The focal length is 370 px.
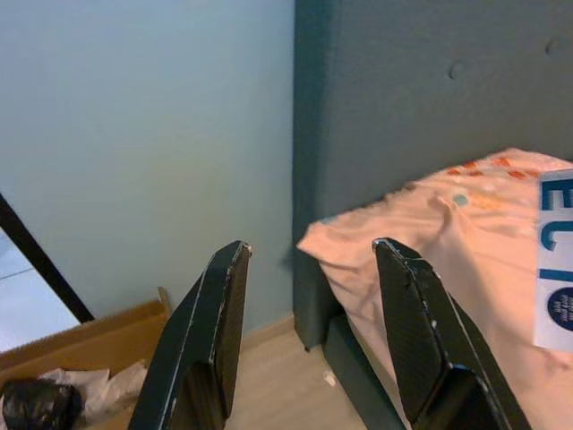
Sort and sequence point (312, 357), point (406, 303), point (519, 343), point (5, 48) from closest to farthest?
point (406, 303), point (5, 48), point (519, 343), point (312, 357)

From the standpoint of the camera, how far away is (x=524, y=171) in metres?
0.651

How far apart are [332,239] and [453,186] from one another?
0.716 ft

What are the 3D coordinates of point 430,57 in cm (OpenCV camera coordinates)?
(18.6, -21.0, 49.4)

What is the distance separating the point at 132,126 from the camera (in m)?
0.467

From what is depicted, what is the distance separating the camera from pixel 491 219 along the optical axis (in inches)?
21.29

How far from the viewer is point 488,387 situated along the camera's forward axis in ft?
0.208

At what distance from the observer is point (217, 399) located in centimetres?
7.4

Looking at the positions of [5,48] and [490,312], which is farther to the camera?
[490,312]

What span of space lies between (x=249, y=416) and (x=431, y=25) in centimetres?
85.5

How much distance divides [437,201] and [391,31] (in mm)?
261

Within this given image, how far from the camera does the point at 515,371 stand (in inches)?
16.99

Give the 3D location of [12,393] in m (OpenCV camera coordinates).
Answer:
(-0.472, 0.304, 0.616)

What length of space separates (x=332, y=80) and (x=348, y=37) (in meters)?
0.051

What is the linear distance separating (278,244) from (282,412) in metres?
0.418

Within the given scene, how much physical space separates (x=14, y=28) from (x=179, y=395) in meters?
0.441

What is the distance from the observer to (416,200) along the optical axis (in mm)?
583

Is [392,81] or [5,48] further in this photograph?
[392,81]

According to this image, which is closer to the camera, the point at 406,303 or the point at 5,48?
the point at 406,303

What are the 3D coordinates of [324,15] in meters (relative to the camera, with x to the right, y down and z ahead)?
(0.035, -0.219, 0.404)

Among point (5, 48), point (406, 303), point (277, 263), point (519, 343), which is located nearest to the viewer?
point (406, 303)

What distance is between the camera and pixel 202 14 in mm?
415

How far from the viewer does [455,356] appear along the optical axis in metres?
0.068
